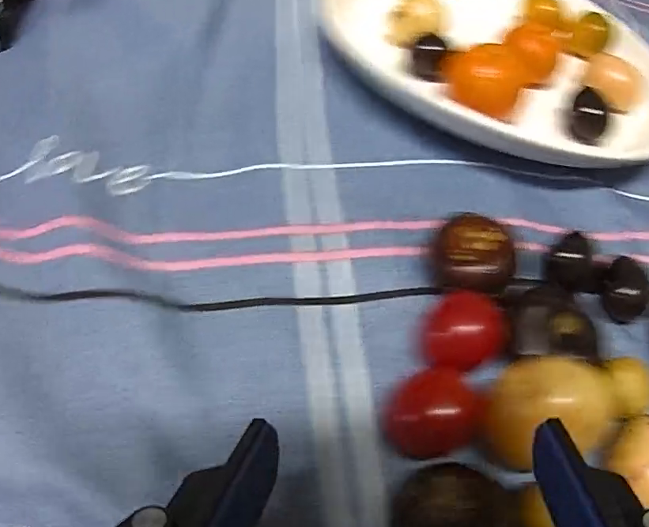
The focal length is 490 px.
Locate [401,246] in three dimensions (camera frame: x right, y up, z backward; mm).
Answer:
(33, 8, -209)

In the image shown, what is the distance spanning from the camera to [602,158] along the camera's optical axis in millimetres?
207

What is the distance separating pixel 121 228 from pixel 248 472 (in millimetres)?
148

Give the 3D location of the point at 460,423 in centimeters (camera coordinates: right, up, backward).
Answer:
(4.3, -5.2, -14.6)

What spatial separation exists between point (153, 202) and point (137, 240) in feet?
0.071

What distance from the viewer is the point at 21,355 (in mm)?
165

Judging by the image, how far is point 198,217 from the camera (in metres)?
0.212

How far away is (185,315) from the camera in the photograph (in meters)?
0.186

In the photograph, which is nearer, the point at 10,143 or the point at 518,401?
the point at 518,401

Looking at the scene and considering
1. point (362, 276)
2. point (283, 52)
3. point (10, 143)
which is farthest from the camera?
point (283, 52)

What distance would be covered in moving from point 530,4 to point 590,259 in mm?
230

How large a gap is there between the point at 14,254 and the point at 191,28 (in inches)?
7.43

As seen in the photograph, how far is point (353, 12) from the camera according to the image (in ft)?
0.957

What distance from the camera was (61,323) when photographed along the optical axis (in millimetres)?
176

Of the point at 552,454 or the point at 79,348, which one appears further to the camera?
the point at 79,348

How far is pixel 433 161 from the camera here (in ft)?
0.787

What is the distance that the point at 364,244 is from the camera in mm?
209

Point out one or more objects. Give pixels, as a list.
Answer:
- large yellow fruit (552, 408)
